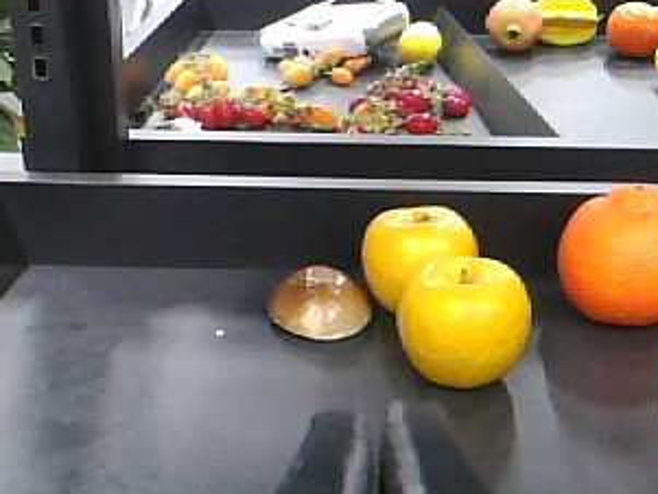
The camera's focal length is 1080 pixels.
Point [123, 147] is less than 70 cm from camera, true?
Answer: no
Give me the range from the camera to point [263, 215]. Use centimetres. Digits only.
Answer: 82.1
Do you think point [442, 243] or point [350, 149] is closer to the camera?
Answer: point [442, 243]
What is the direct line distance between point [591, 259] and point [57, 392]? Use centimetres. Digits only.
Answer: 35.6
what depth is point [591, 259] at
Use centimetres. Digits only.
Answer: 72.4
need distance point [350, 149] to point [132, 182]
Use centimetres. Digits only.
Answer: 19.3
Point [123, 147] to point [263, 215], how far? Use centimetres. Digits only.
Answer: 15.9
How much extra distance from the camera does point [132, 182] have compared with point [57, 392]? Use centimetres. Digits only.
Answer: 15.3
